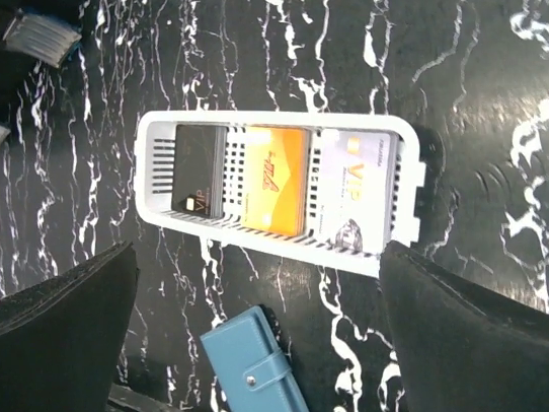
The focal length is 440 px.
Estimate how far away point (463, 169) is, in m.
0.296
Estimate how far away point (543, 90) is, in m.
0.267
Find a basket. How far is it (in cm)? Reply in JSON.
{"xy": [279, 119], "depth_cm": 33.3}
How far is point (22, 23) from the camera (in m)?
0.498
